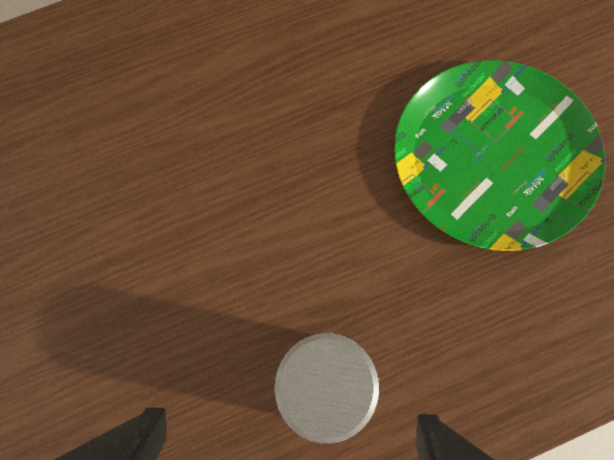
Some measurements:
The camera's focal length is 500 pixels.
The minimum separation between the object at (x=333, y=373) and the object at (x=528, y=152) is 13.5 centimetres.
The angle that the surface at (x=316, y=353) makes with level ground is 0 deg.
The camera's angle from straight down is 16 deg.
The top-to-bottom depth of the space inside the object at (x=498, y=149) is 1.4 centimetres.
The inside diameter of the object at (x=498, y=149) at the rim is 20.2 centimetres.
